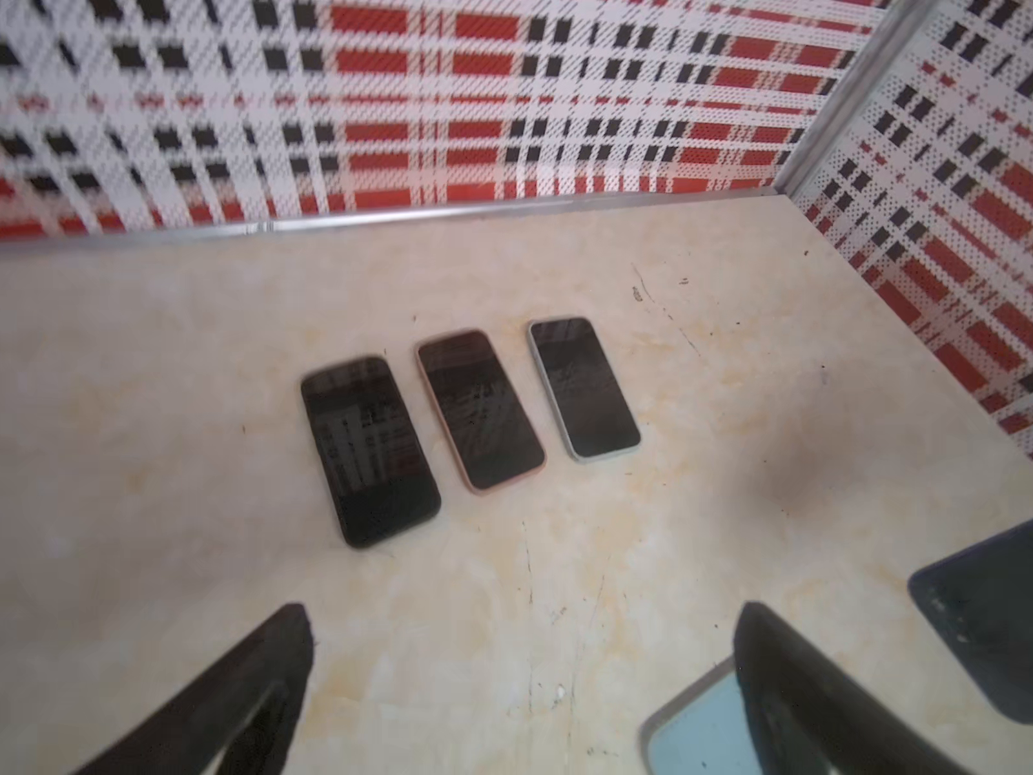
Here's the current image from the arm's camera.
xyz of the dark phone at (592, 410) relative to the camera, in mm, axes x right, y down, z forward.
[66, 24, 411]
